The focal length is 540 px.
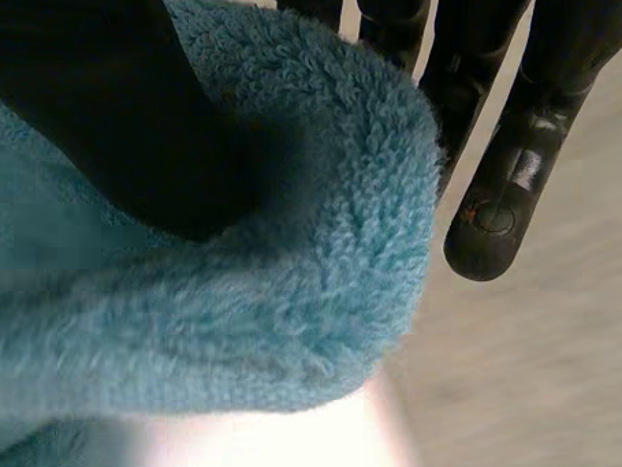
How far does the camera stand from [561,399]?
1.710ft

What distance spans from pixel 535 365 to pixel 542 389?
25 millimetres

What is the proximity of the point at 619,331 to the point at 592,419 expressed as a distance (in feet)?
0.29

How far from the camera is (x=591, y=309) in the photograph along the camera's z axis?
1.704 feet

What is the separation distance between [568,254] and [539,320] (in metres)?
0.07

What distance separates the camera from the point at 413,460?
1.878 ft

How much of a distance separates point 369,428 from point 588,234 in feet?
0.96

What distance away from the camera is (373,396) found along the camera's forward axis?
1.857ft

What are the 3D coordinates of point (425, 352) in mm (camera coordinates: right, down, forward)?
(128, 133, 592)

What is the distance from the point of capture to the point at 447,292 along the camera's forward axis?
1.931 feet

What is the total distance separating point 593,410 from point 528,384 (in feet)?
0.21

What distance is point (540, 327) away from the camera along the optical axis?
0.54 metres

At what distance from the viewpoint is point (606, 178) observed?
52.9 centimetres

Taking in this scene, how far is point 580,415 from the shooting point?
51.2 centimetres

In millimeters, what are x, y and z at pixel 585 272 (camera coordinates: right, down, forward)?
(272, 39, 526)

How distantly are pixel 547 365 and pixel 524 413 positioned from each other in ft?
0.18

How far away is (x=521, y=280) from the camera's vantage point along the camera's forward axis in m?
0.55

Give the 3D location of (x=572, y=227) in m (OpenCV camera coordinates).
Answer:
(0.262, -0.006, 0.538)
